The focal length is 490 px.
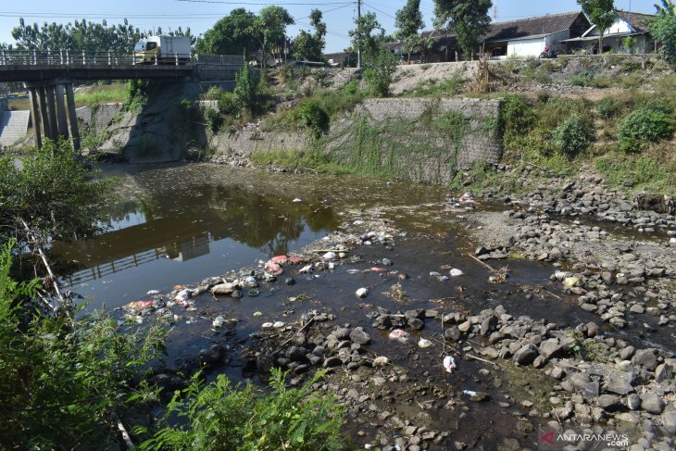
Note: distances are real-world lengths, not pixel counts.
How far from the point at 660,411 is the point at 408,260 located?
5.65m

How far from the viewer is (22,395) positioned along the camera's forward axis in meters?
2.96

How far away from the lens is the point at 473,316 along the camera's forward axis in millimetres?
7648

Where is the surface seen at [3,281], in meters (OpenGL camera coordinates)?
(-2.03, -0.34, -2.96)

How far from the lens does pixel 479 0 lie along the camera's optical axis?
79.9 feet

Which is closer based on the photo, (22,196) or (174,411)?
(174,411)

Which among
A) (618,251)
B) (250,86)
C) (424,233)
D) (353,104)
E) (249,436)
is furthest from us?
(250,86)

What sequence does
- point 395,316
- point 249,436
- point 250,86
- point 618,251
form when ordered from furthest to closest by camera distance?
point 250,86 → point 618,251 → point 395,316 → point 249,436

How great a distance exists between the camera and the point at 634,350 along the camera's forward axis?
6.34m

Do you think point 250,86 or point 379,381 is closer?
point 379,381

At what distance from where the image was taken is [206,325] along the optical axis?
26.1 ft

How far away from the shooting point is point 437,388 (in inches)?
237

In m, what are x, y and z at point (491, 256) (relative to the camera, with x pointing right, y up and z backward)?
(3.22, -0.64, -10.26)

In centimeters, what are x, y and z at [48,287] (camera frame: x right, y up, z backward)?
(-352, -75, -593)

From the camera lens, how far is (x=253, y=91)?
81.4 feet

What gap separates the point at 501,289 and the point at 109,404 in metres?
7.03

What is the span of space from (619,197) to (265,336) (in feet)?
35.3

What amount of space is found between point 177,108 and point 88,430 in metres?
26.8

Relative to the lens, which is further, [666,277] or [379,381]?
[666,277]

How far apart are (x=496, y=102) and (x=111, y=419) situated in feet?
52.4

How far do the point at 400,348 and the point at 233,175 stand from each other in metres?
16.2

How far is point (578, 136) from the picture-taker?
15.0 meters

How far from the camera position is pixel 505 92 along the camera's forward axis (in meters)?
17.9
